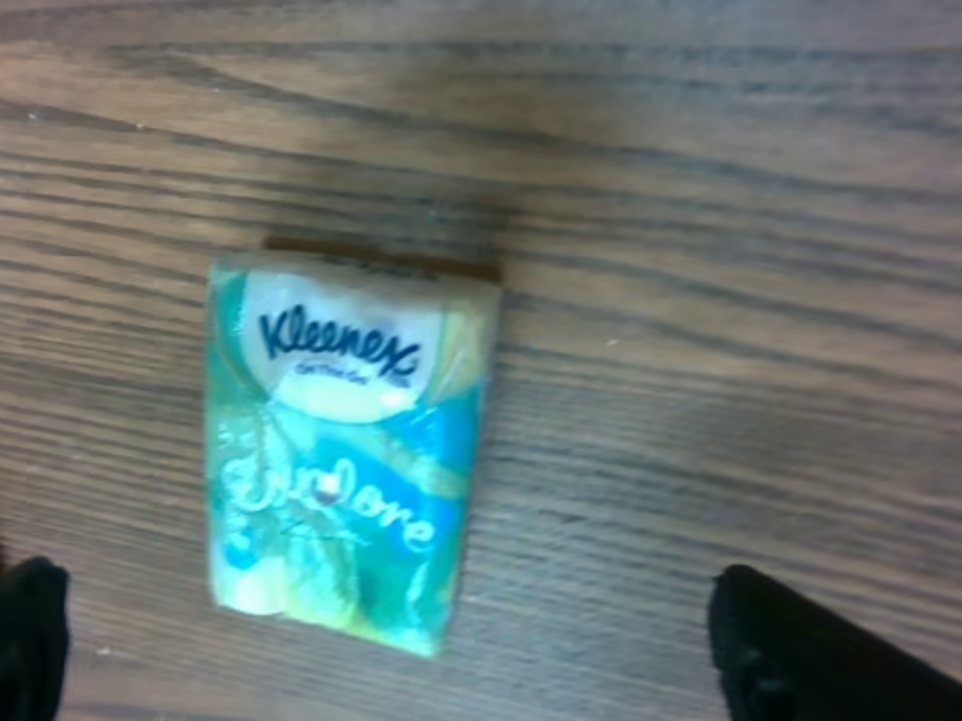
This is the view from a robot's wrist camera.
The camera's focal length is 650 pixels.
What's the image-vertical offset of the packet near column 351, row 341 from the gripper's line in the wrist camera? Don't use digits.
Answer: Up: three centimetres
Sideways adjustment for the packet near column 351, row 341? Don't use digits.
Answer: Left: one centimetre
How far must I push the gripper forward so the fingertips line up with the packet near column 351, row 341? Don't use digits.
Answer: Three centimetres
